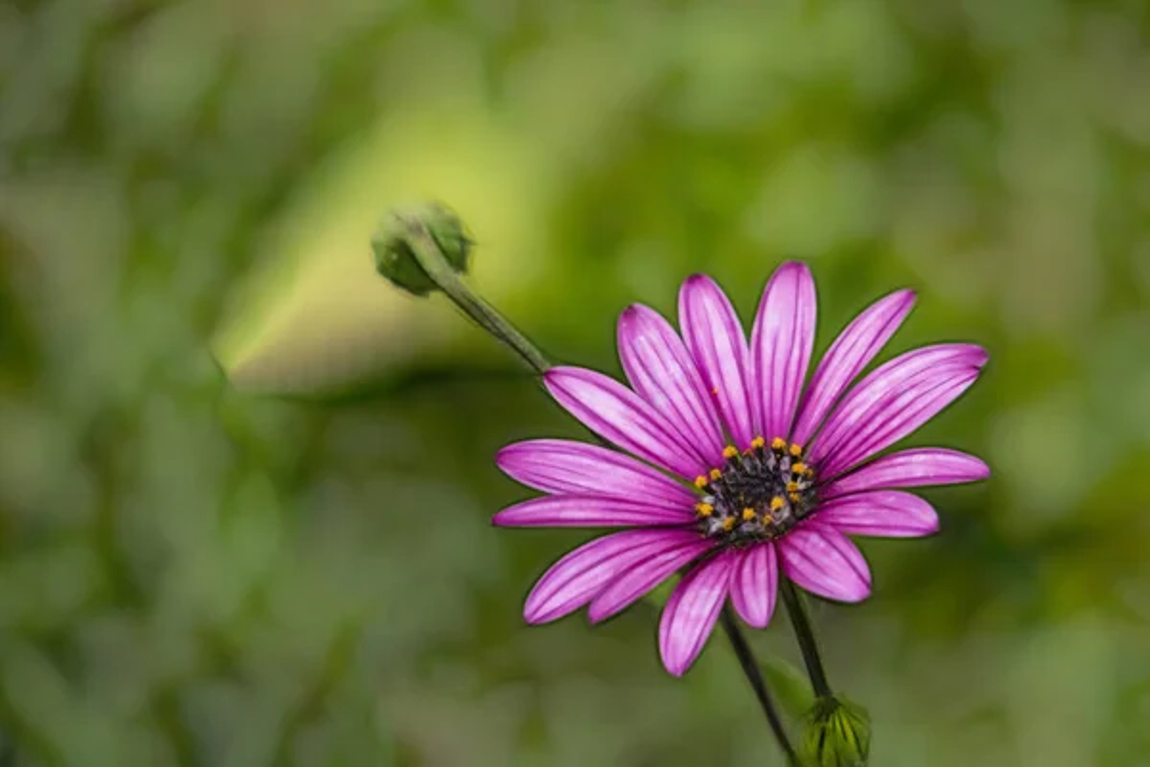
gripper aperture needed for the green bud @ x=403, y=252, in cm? approx. 1.1cm
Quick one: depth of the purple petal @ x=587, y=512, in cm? approx. 25.0cm
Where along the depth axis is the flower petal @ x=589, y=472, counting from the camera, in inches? approx. 10.2in
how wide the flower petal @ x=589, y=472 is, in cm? approx. 0.6cm
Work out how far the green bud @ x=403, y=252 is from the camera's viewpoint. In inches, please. approx. 10.6in
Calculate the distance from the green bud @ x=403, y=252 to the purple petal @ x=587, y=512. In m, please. approx. 0.042m
